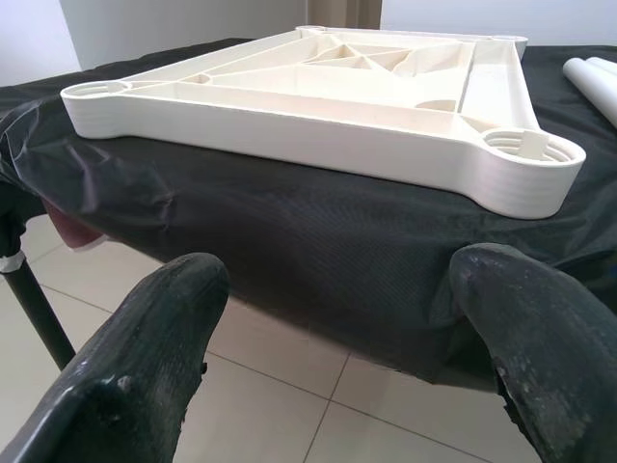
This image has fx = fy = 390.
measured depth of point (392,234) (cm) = 20.1
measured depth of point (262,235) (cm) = 22.3
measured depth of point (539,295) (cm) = 7.1
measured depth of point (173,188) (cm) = 24.9
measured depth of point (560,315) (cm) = 6.6
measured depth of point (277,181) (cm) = 24.3
